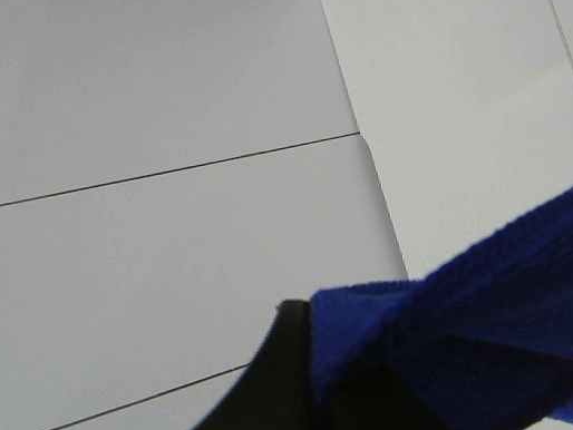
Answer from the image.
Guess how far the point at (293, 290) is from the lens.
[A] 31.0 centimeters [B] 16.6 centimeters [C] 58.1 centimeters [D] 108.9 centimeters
[D]

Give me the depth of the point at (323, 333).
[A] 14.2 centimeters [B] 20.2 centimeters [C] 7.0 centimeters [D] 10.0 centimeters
[D]

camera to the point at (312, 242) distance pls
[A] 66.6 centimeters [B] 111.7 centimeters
[B]

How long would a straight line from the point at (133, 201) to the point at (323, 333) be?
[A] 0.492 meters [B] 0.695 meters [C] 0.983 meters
[C]

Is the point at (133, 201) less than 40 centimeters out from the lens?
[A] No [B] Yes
[A]

